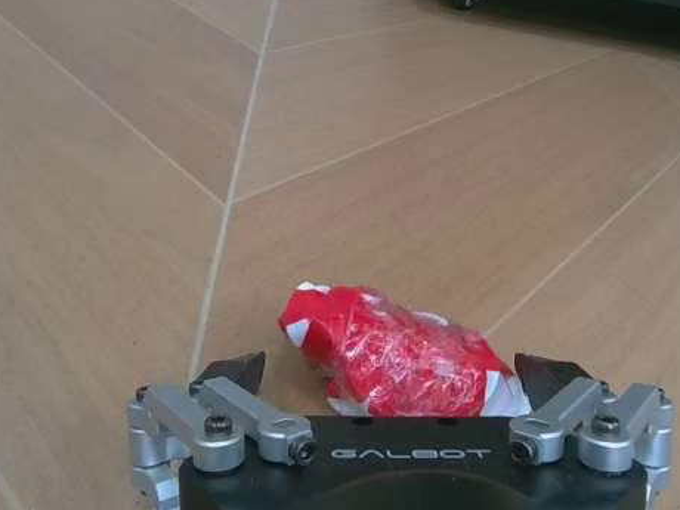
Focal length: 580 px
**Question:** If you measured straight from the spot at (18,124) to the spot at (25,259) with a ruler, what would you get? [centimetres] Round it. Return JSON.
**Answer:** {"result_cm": 12}

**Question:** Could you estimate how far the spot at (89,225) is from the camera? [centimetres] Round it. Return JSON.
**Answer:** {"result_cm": 29}

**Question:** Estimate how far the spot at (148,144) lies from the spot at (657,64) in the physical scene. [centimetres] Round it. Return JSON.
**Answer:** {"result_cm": 58}

